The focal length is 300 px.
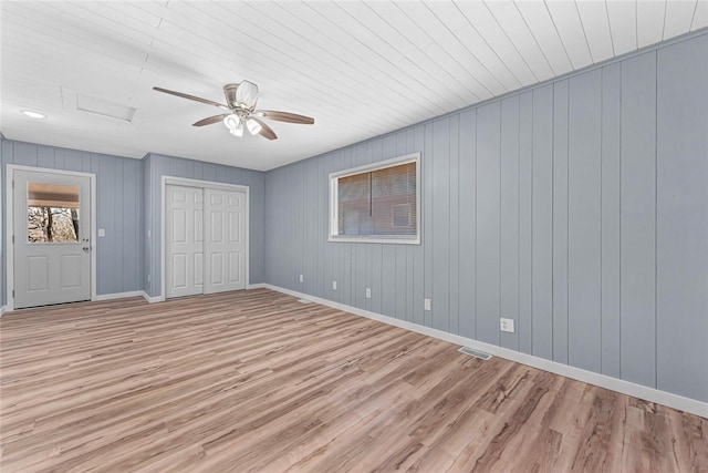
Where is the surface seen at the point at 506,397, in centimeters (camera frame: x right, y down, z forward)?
(111, 117, 219)

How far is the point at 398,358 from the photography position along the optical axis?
2.86 m

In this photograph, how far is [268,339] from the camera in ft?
10.9

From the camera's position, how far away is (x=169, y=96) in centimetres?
292

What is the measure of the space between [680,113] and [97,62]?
431 cm

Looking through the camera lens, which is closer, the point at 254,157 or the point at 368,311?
the point at 368,311

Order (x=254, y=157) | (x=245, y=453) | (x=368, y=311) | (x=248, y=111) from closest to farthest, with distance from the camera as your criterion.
(x=245, y=453), (x=248, y=111), (x=368, y=311), (x=254, y=157)

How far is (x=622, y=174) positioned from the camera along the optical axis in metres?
2.27

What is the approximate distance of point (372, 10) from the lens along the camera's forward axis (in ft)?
5.96

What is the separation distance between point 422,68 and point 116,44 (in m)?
2.27

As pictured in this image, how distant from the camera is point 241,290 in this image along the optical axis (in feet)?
19.9

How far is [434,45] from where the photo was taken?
7.06ft

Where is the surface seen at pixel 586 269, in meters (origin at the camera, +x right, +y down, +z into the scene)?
(1.90, 0.27, 2.43)

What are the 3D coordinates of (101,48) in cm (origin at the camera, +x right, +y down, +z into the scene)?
(-184, -137, 217)

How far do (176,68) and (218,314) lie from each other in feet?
10.5

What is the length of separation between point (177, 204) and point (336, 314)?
3.52m

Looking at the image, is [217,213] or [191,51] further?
[217,213]

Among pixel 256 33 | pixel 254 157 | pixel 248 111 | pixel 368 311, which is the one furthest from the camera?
pixel 254 157

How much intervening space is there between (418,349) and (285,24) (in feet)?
9.79

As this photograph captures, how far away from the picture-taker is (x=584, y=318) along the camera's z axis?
245 cm

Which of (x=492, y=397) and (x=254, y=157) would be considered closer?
(x=492, y=397)

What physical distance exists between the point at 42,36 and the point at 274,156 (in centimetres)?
324

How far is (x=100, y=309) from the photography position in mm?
4480
